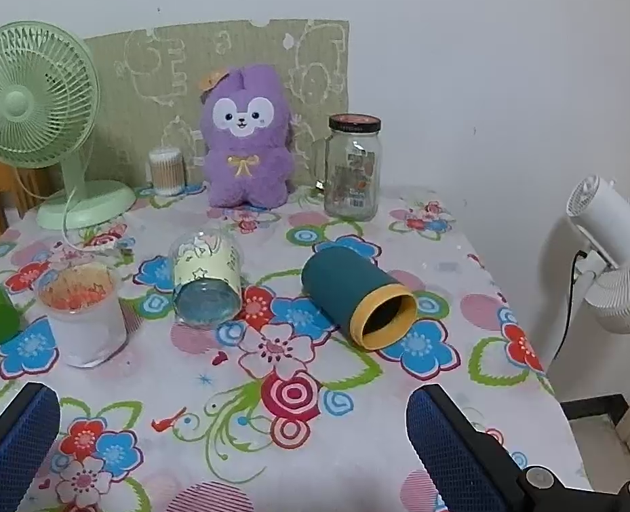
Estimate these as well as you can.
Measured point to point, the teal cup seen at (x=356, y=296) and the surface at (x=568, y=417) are 1.21m apart.
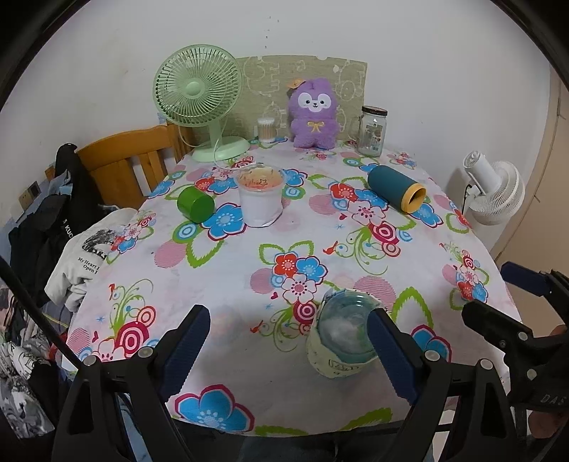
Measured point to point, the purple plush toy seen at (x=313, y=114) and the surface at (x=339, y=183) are 0.25m apart.
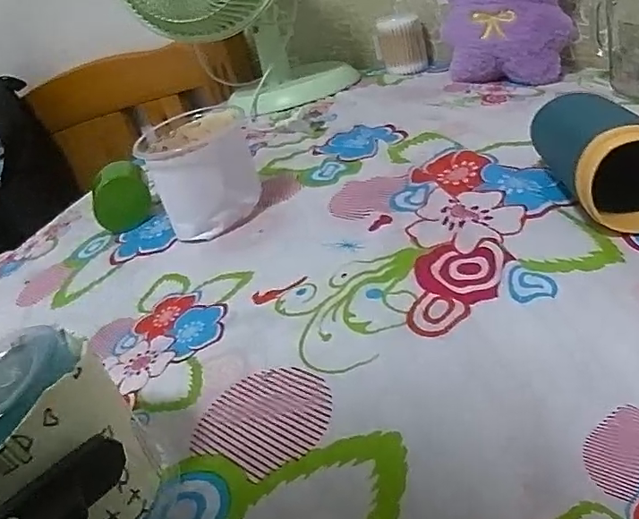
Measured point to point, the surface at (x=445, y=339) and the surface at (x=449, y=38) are 0.45m apart.
